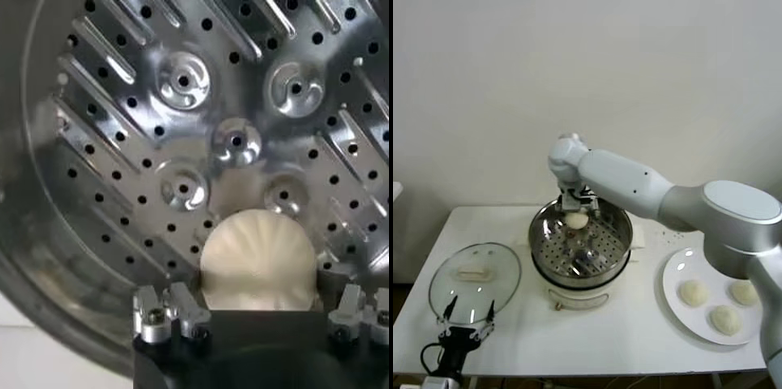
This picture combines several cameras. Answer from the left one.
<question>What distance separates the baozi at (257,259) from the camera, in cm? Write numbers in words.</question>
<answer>Twenty-three centimetres.</answer>
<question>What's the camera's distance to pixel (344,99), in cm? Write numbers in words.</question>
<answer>Twenty-two centimetres.</answer>
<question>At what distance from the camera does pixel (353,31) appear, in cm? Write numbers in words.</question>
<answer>Twenty centimetres.</answer>
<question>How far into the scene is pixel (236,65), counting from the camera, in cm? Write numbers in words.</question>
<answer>Twenty-two centimetres.</answer>
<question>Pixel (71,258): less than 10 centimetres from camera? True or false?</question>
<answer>False.</answer>
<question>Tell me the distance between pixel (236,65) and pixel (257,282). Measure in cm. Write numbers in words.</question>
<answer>Fourteen centimetres.</answer>
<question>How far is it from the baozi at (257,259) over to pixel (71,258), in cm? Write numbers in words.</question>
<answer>Fourteen centimetres.</answer>
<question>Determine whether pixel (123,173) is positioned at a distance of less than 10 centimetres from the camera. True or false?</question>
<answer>False.</answer>
